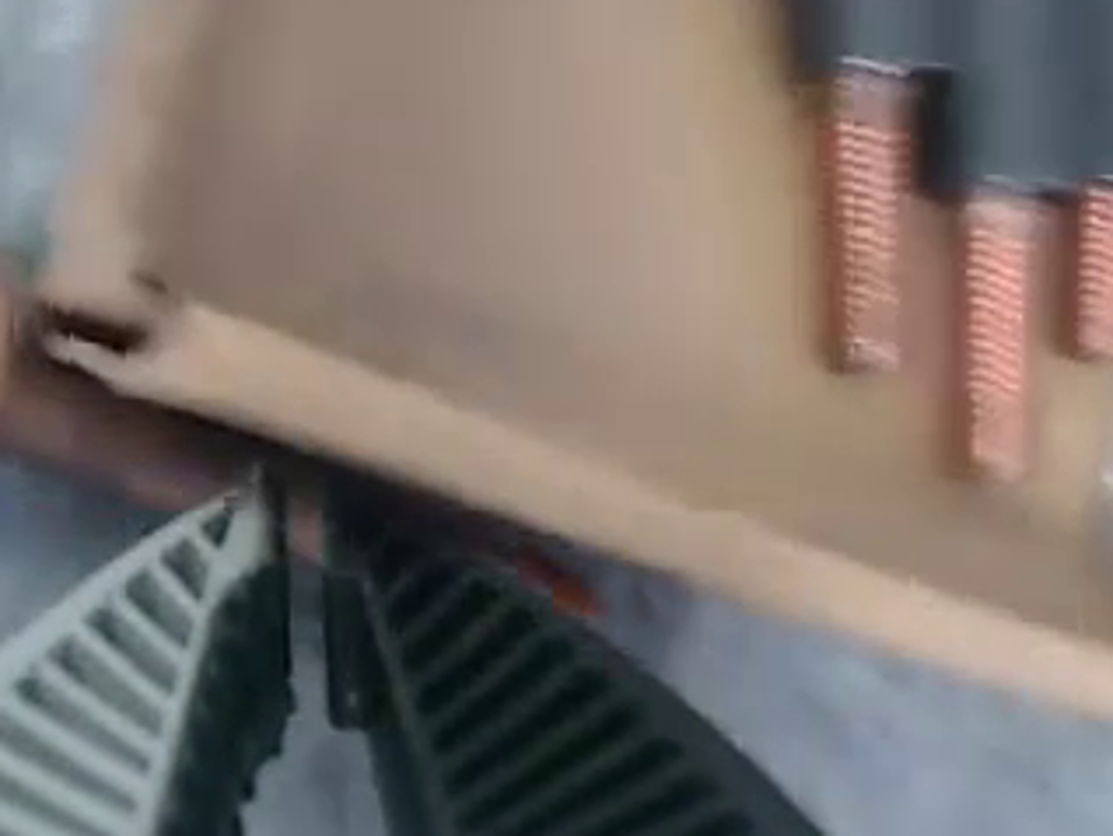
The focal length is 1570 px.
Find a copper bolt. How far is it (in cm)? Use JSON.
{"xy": [869, 99], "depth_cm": 16.5}
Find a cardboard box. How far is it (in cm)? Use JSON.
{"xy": [435, 204], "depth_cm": 15.3}
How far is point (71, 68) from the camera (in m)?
0.14
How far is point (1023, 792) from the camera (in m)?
0.18
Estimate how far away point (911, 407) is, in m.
0.17
